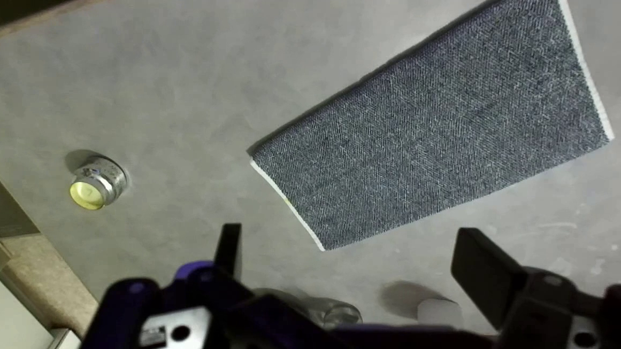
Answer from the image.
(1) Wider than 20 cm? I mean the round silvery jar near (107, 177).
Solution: No.
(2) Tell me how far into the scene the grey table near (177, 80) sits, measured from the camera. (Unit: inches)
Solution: The camera is 22.0 in from the grey table near (177, 80).
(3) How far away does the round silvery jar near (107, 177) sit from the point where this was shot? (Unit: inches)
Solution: Estimated at 24.5 in.
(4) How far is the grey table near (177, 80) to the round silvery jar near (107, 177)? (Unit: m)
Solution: It's about 0.197 m.
